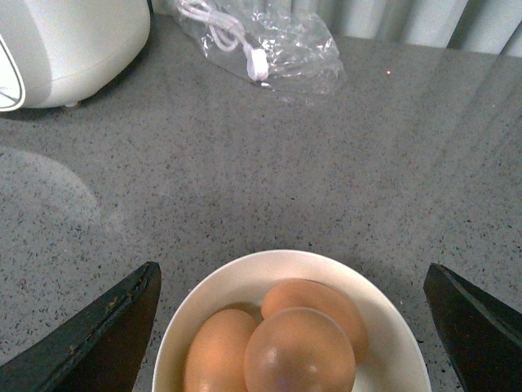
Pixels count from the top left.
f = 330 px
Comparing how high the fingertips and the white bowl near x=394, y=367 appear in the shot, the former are higher.
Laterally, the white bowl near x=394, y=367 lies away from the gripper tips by 5.5 cm to the right.
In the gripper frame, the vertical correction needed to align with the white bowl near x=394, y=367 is 7.5 cm down.
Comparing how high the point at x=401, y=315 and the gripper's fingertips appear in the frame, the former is lower.
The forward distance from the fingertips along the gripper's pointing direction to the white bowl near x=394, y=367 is 1.6 cm.
